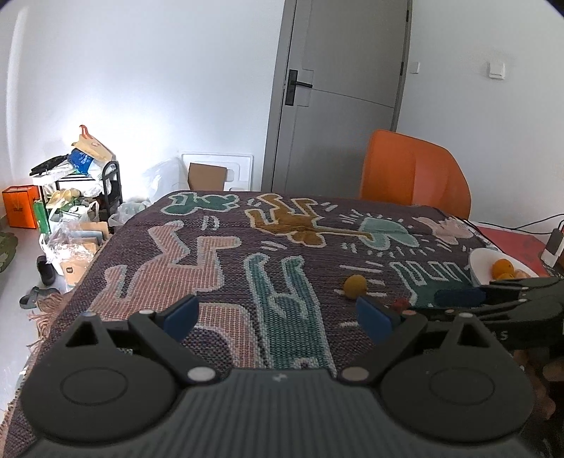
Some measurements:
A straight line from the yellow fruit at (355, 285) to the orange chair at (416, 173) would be 72.4 cm long.
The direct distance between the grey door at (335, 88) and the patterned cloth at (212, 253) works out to 156.3 cm.
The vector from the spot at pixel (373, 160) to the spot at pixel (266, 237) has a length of 51.7 cm.
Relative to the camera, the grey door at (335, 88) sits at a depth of 146.1 cm.
